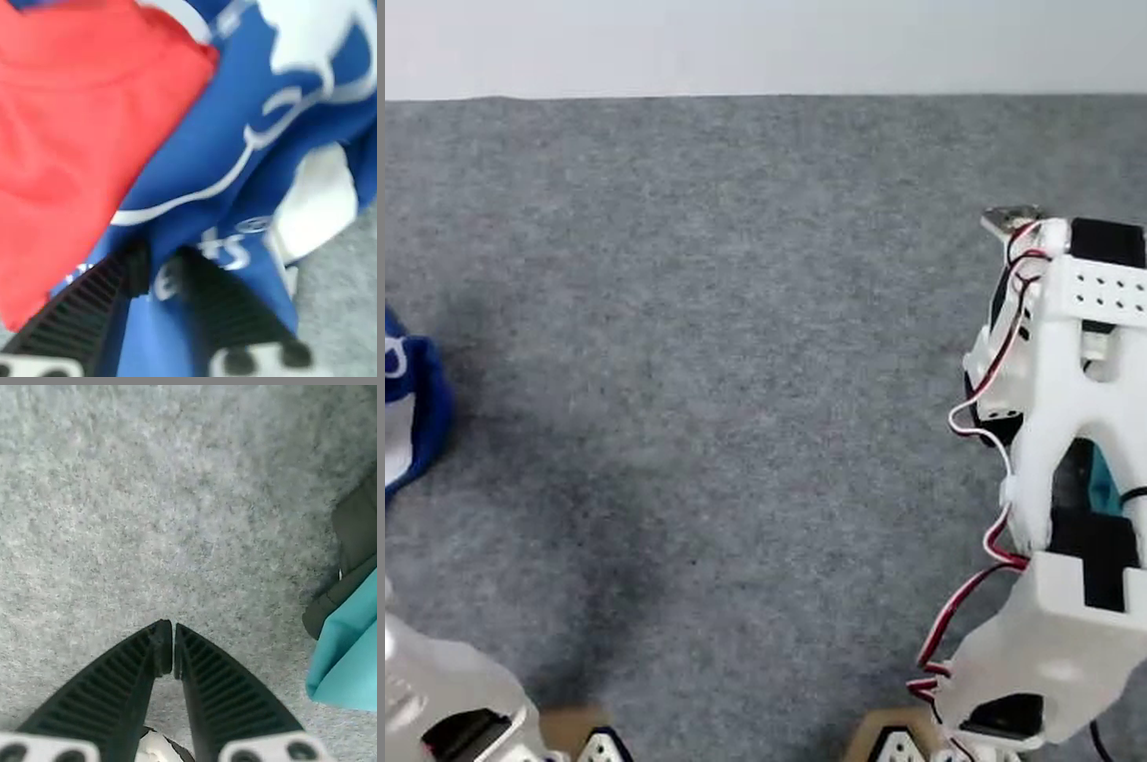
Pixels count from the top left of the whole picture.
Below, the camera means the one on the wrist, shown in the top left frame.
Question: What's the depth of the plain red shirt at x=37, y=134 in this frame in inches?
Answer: Measured from the camera, the plain red shirt at x=37, y=134 is 4.5 inches away.

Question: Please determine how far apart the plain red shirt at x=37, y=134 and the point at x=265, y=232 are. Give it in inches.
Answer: The vector from the plain red shirt at x=37, y=134 to the point at x=265, y=232 has a length of 3.7 inches.

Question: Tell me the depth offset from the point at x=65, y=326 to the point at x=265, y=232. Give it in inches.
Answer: The point at x=265, y=232 sits deeper in the scene than the point at x=65, y=326, by 2.3 inches.

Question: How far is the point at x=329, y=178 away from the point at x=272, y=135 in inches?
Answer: The straight-line distance between the point at x=329, y=178 and the point at x=272, y=135 is 1.9 inches.

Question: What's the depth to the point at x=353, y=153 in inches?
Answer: The z-distance from the camera to the point at x=353, y=153 is 5.6 inches.

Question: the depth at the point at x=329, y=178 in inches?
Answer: The scene depth at the point at x=329, y=178 is 5.7 inches.

